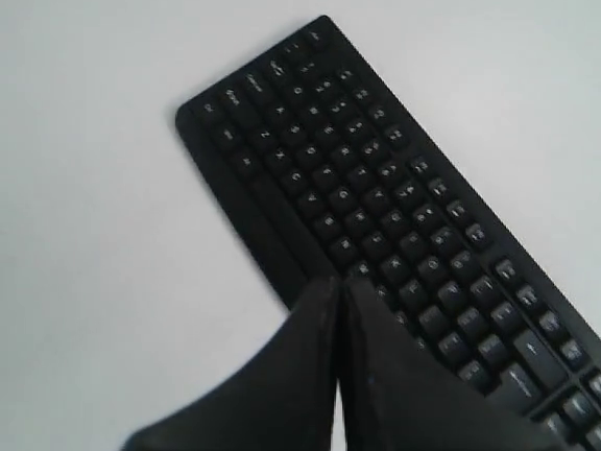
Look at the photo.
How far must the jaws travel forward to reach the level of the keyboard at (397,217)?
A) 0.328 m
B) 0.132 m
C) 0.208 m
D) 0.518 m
C
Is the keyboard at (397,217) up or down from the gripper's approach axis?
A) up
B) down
B
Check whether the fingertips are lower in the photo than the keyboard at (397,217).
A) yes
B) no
A
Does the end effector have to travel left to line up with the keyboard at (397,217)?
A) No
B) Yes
A
